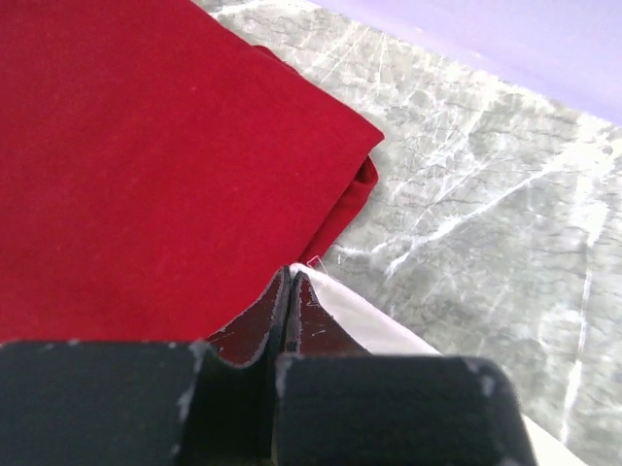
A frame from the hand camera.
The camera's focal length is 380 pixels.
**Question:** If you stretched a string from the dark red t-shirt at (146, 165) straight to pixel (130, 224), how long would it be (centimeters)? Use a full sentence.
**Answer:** The dark red t-shirt at (146, 165) and pixel (130, 224) sit about 3 cm from each other.

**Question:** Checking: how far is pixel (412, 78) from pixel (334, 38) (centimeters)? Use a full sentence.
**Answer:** Pixel (412, 78) and pixel (334, 38) sit about 6 cm from each other.

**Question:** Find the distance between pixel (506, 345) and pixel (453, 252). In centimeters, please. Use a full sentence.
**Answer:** Measured point to point, pixel (506, 345) and pixel (453, 252) are 7 cm apart.

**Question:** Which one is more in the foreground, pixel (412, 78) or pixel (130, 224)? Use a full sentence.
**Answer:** Between pixel (412, 78) and pixel (130, 224), the one that comes first in depth is pixel (130, 224).

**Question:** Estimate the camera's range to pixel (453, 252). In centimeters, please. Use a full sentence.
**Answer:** Along the camera's viewing axis, pixel (453, 252) is 26 cm out.

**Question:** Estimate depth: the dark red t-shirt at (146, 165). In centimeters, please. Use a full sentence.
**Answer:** Looking through the camera, the dark red t-shirt at (146, 165) is about 21 cm away.

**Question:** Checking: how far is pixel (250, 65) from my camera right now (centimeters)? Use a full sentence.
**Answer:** The depth of pixel (250, 65) is 22 cm.

